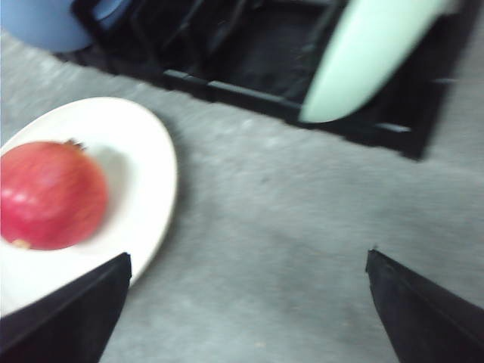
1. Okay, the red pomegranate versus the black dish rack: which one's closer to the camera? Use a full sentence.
Comparing the red pomegranate and the black dish rack, the smaller distance from the camera belongs to the red pomegranate.
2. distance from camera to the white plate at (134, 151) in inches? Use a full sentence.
From the lens, the white plate at (134, 151) is about 11.8in away.
